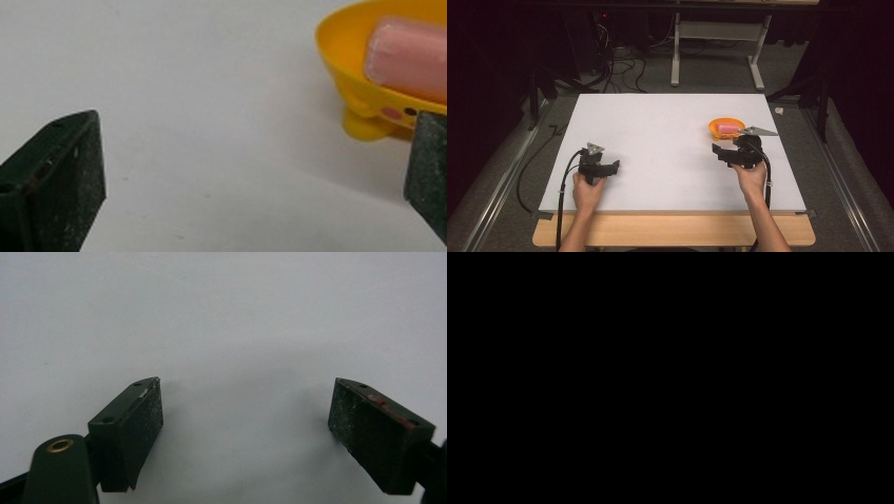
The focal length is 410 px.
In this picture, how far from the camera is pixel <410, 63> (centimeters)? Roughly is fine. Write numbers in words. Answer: Eighteen centimetres.
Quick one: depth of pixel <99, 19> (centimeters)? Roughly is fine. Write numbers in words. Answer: Thirty-five centimetres.
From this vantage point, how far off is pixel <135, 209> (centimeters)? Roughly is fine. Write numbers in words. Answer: Twenty-four centimetres.
